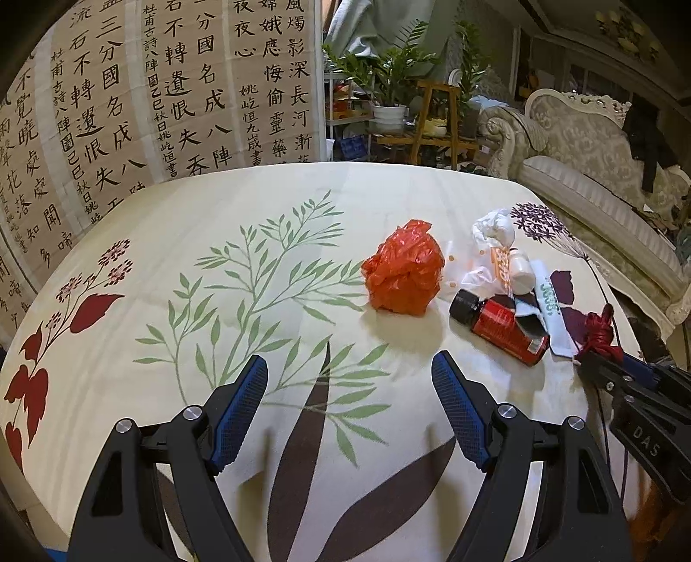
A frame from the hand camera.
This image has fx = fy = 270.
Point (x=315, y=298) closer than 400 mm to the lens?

yep

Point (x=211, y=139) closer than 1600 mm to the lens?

yep

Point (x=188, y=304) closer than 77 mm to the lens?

nope

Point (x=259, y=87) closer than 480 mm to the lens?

nope

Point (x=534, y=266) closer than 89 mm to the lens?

nope

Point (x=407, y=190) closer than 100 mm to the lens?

nope

